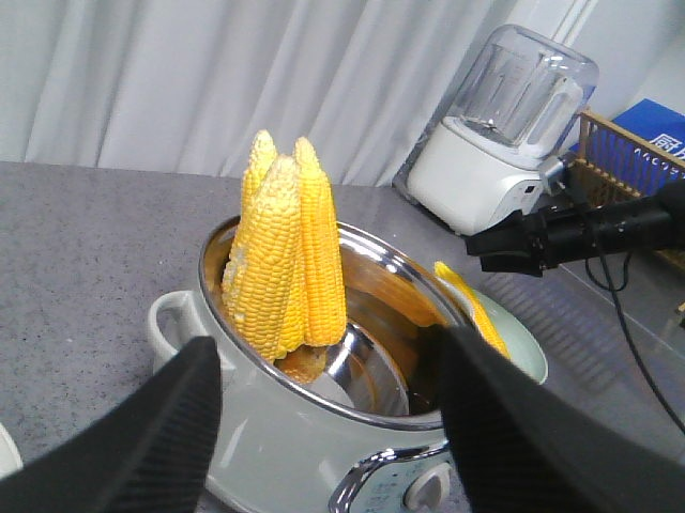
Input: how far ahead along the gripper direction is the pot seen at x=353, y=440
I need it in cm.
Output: 14.8 cm
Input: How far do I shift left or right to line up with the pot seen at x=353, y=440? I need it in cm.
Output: 1.7 cm to the right
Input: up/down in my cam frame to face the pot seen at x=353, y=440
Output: down
